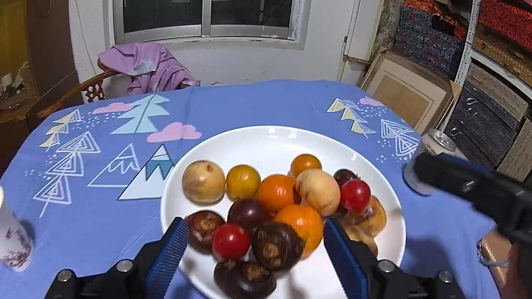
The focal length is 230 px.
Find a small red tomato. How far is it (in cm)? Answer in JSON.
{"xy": [231, 242], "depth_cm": 16.1}
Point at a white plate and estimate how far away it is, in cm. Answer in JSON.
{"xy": [308, 295], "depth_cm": 16.7}
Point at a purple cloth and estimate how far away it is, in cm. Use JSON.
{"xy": [153, 68], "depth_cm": 82.1}
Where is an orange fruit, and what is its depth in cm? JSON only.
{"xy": [304, 219], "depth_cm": 17.7}
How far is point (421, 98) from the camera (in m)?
0.934
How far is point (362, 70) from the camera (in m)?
1.352
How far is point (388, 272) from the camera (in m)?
0.066
